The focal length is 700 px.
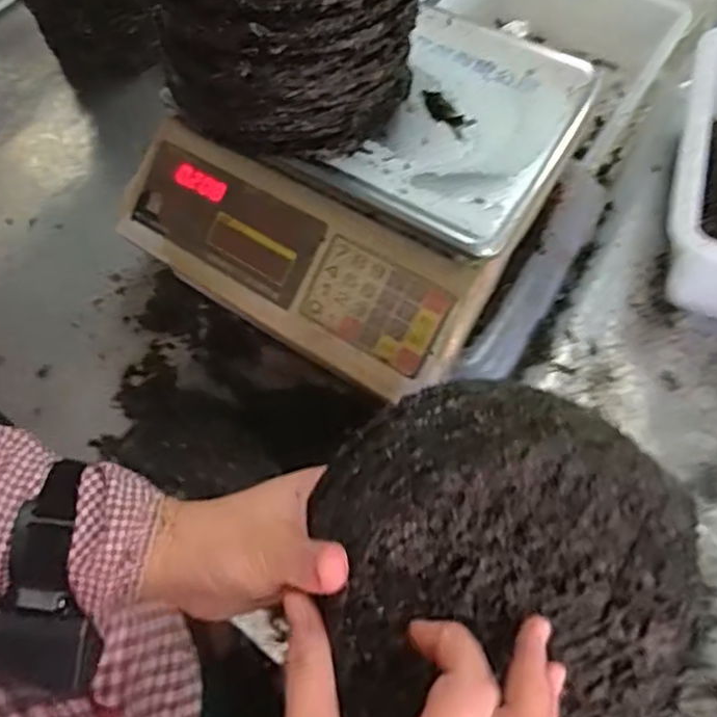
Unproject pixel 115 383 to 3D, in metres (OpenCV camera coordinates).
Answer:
(-0.266, 0.024, 0.757)

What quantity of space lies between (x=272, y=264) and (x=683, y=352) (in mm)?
350

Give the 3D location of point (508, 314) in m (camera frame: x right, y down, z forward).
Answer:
(0.130, -0.045, 0.642)

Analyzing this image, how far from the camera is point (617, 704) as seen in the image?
0.414 meters

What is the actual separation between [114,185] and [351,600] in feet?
2.277

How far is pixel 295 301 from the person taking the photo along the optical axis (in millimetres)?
581

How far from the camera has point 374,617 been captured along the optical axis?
0.350m

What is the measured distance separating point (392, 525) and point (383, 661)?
6.4 centimetres

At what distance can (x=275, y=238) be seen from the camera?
1.903 ft

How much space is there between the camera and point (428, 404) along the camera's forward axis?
1.246 ft

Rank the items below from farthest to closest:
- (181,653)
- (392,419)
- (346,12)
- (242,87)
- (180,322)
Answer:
1. (180,322)
2. (181,653)
3. (242,87)
4. (346,12)
5. (392,419)

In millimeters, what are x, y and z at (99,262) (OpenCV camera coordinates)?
(-317, -118, 817)

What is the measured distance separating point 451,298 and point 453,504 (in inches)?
9.38

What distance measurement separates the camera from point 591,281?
0.656m

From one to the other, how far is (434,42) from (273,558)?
46.7 cm

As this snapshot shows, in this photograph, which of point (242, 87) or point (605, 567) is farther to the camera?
point (242, 87)

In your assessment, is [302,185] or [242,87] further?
[302,185]

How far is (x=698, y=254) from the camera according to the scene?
0.554 m

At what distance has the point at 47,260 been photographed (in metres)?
0.821

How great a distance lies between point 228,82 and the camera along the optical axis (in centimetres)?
48.4

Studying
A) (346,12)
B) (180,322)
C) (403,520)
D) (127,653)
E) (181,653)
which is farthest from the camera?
(180,322)

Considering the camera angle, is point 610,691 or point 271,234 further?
point 271,234

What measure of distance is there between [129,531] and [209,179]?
33.3cm
